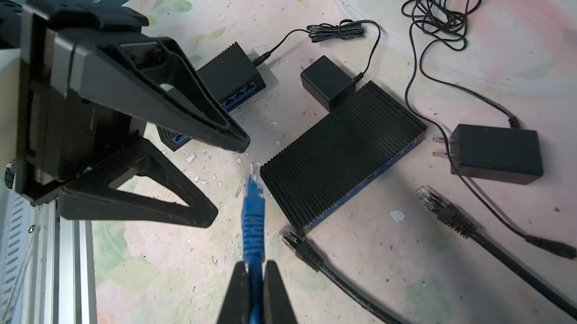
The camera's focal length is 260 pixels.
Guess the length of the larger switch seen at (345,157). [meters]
0.14 m
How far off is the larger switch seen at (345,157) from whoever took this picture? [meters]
0.23 m
